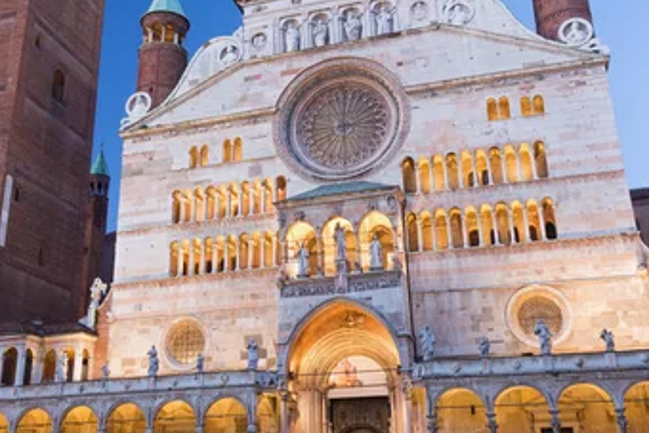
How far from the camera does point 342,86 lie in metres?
34.5

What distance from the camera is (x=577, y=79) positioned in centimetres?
3102

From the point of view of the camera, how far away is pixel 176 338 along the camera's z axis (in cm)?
3266

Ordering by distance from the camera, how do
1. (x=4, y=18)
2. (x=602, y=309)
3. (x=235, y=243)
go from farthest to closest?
1. (x=4, y=18)
2. (x=235, y=243)
3. (x=602, y=309)

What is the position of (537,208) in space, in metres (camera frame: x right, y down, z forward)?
(8.03, -0.32, 29.93)

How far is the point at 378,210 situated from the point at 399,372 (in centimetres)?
609

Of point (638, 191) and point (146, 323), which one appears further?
point (638, 191)

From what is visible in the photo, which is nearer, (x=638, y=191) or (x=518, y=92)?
(x=518, y=92)

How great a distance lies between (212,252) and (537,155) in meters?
13.9

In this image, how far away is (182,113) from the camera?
35.9 meters

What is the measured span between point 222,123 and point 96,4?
723 inches

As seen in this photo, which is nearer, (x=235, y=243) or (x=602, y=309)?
(x=602, y=309)

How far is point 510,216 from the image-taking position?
30.1m

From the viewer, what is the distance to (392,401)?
29.8 meters

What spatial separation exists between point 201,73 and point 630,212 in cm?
2025

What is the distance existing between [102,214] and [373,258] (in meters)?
34.4

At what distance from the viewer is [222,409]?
3057 cm

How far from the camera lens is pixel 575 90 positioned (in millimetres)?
30915

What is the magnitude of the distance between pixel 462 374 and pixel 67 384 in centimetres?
1539

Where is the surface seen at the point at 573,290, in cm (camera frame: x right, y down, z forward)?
(887, 263, 2848)

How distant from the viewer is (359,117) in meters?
33.8

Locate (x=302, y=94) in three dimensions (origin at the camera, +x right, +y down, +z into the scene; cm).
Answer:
(-100, -550, 3456)

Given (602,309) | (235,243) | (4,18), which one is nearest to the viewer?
(602,309)
